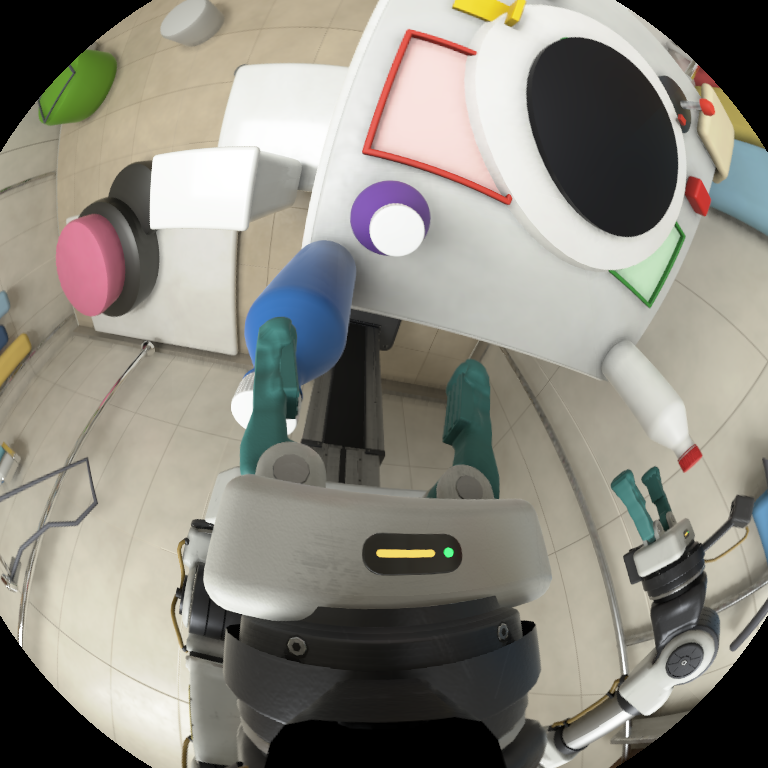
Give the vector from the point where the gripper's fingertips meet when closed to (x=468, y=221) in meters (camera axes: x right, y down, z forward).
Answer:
(0.104, -0.182, 0.151)

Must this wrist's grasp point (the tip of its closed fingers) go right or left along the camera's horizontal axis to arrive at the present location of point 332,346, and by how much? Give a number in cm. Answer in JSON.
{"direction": "left", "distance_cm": 3.2}

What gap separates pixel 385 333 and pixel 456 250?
0.908 meters

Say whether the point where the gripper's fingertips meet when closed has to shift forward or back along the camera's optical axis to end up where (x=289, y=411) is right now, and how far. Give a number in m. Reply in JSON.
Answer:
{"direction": "back", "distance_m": 0.033}

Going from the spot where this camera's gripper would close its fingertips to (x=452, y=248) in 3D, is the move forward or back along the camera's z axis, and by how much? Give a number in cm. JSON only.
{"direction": "forward", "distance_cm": 17.5}

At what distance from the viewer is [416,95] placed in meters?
0.167

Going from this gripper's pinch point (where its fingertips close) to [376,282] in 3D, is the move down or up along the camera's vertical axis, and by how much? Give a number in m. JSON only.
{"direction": "up", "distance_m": 0.116}

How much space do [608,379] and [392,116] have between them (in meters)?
0.574

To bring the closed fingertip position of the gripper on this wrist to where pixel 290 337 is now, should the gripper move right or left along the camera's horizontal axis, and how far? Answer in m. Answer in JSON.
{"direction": "left", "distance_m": 0.033}

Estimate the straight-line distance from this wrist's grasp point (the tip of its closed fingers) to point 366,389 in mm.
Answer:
735

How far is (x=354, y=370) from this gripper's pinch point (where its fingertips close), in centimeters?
79.2

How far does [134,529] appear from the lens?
636 millimetres

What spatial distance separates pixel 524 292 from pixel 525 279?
0.020 metres

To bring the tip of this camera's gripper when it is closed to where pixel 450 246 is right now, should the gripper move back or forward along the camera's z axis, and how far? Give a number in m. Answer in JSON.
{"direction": "forward", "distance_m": 0.174}

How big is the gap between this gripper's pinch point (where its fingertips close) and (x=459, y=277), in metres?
0.259

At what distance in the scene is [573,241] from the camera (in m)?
0.264

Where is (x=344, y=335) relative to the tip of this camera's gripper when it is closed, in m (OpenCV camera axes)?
(-0.026, -0.022, 0.069)

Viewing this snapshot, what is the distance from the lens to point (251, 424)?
0.070 meters

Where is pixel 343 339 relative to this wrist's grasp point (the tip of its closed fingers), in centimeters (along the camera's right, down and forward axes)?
(-2.6, -1.9, 6.9)

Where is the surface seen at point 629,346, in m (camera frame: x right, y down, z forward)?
(0.478, -0.073, 0.369)
